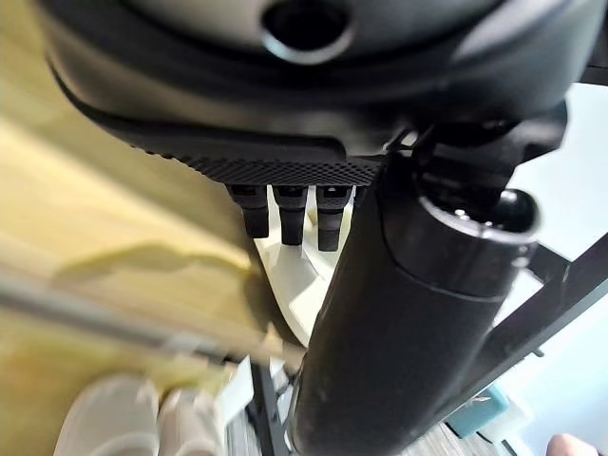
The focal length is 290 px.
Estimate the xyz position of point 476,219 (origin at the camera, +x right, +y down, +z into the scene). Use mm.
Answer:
(29, -4, 52)

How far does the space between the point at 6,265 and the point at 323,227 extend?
0.444 feet

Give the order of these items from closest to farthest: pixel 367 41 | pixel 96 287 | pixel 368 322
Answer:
1. pixel 367 41
2. pixel 368 322
3. pixel 96 287

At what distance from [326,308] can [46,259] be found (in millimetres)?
126

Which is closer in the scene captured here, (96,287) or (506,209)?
(506,209)

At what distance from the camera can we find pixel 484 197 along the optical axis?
0.054m

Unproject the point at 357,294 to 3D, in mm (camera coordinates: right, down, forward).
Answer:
(9, 12, 63)

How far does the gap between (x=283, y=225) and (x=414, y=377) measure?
116mm

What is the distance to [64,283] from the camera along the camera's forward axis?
119mm

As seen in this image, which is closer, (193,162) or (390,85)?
(390,85)

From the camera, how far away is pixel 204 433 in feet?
1.247

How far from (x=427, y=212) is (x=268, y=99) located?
33mm

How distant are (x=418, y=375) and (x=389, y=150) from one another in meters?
0.050

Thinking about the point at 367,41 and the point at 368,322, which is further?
the point at 368,322

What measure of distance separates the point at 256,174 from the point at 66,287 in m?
0.103

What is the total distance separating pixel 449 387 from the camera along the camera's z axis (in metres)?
0.068

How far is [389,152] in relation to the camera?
59mm

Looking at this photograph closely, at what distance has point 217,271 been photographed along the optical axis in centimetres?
18.2

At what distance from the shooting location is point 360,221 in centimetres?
6.1

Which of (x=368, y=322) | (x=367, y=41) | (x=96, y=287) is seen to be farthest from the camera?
(x=96, y=287)

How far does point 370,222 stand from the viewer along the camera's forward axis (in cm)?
5.8

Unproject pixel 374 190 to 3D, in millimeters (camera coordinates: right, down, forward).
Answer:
(12, -10, 59)

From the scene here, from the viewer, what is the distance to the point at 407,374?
0.066 metres
